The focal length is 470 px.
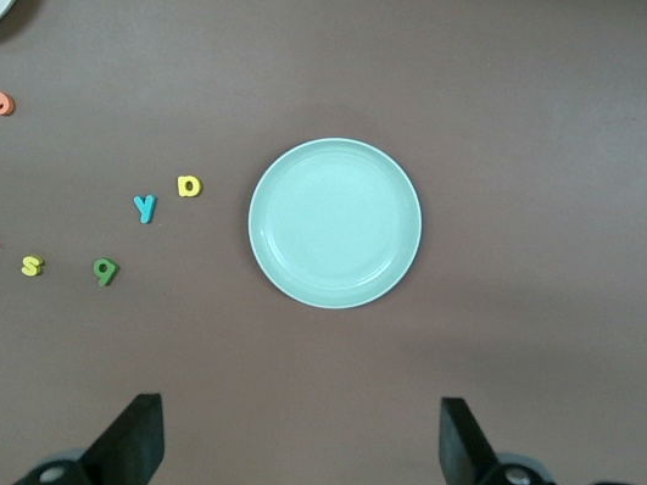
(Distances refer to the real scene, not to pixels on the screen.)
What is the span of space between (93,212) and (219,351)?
23.1cm

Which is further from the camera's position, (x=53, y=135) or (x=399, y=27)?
(x=53, y=135)

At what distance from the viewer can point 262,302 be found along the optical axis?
23.23 inches

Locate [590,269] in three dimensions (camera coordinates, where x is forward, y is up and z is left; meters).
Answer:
(0.562, -0.033, -0.325)

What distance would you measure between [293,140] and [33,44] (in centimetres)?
31.9

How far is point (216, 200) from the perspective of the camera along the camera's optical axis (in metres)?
0.569

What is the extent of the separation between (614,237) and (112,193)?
60.8 centimetres

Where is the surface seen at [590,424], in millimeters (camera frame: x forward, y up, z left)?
(597, -235, -344)

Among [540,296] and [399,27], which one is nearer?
[399,27]

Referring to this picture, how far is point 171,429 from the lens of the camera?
62.9 cm

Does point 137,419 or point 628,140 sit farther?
point 628,140

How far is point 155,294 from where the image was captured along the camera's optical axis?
0.595 metres

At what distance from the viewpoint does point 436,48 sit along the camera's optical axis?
0.525 m

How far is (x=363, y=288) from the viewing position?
567mm

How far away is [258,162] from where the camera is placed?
0.558m

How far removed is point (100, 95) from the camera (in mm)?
553

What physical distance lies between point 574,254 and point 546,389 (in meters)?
0.177

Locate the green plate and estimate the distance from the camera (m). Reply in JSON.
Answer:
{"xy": [334, 222], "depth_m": 0.561}
